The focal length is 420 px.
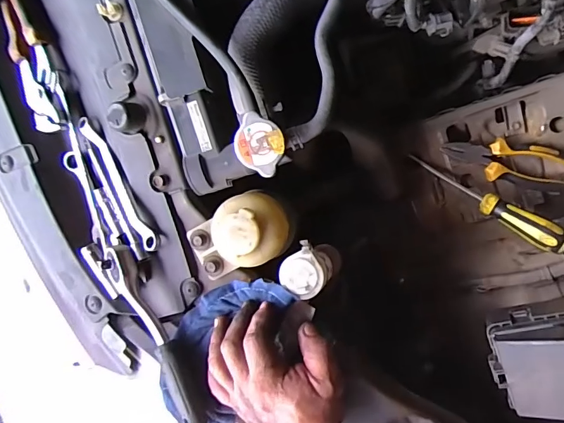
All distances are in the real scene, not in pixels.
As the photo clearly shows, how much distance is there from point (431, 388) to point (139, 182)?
404mm

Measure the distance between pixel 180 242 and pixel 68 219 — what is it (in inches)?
5.60

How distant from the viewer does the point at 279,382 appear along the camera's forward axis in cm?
35.9

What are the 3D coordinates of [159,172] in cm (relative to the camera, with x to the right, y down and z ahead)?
(-12.6, -4.1, 45.3)

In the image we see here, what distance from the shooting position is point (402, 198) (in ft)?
1.856

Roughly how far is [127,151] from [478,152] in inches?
16.64

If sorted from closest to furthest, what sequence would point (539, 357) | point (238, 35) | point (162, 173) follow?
point (539, 357) → point (238, 35) → point (162, 173)

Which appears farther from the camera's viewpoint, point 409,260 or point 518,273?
point 409,260

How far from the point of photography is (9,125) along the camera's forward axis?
493 millimetres

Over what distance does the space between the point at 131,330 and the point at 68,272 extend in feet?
0.301

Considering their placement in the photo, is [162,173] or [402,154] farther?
[402,154]

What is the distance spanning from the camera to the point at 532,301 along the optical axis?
0.489 meters

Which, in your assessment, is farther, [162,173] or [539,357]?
[162,173]

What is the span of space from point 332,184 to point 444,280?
8.00 inches

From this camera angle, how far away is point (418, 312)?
1.807 ft

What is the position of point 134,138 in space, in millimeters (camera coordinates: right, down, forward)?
(-149, -75, 448)

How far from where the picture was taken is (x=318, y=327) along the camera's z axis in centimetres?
40.5

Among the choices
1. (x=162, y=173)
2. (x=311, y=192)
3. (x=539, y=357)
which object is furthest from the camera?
(x=311, y=192)

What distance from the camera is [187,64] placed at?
407 mm

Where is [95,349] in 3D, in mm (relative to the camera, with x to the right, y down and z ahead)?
(-208, 155, 507)

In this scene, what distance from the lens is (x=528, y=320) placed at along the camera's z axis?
0.385 m

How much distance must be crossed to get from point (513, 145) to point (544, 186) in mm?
66

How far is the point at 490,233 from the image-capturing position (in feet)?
1.811
